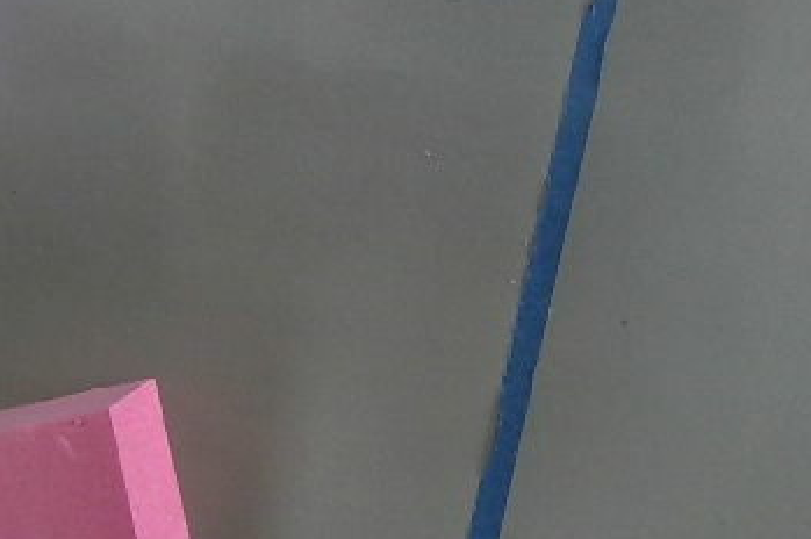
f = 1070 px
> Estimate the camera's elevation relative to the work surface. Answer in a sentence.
The camera is at 36.1 cm.
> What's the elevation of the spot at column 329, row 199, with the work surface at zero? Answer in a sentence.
It's 0.0 cm up.
